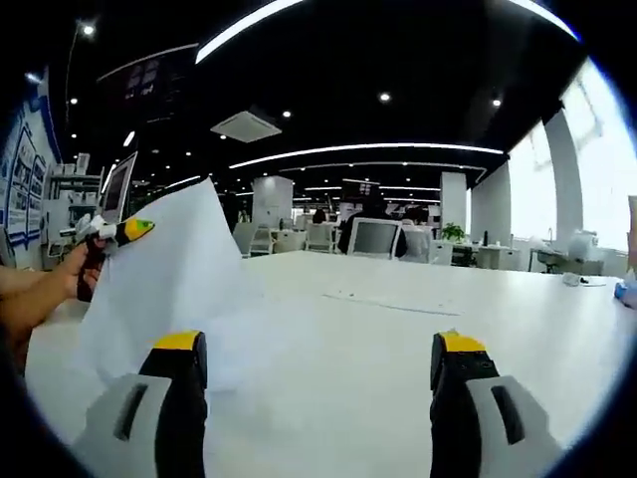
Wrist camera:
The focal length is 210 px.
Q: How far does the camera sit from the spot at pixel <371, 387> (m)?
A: 0.162 metres
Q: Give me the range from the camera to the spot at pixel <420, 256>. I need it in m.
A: 2.184 metres
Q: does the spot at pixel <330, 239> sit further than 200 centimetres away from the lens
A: yes
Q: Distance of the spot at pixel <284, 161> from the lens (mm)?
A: 5339 millimetres
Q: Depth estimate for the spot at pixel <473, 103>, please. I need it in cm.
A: 210.5 centimetres
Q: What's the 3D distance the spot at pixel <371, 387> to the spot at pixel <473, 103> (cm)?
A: 392.1 centimetres
